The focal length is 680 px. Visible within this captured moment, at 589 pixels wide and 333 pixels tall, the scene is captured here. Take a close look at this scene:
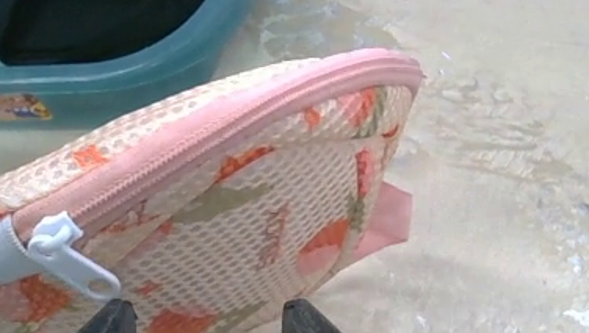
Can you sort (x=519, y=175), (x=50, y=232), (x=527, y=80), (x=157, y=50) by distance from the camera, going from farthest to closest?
1. (x=527, y=80)
2. (x=519, y=175)
3. (x=157, y=50)
4. (x=50, y=232)

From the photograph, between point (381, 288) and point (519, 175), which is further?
point (519, 175)

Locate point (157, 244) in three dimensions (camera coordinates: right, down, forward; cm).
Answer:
(-3.0, 1.7, 14.5)

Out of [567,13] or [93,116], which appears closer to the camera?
[93,116]

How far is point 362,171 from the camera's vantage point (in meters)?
0.18

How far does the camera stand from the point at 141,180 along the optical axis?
0.13 meters

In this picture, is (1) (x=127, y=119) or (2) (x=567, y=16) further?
(2) (x=567, y=16)

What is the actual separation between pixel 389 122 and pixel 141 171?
8.0 cm

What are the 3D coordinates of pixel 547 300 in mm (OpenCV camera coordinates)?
(125, 68, 349)

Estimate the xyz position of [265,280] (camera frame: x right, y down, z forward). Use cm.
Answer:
(-0.8, 3.1, 18.3)

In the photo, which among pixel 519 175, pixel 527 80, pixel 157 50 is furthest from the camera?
pixel 527 80

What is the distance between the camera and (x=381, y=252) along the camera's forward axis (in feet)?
1.21

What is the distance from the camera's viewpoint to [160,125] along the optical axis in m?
0.14

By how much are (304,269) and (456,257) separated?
0.615ft

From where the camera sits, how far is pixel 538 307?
0.35 metres

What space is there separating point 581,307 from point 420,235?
0.09 metres

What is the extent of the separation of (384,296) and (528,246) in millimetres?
79

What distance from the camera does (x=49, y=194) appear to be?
0.13 metres

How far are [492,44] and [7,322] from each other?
35.0 centimetres

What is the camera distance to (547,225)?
37.0 cm

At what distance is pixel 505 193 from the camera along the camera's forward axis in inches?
15.02

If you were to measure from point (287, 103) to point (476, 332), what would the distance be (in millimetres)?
239

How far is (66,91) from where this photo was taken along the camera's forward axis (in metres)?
0.34
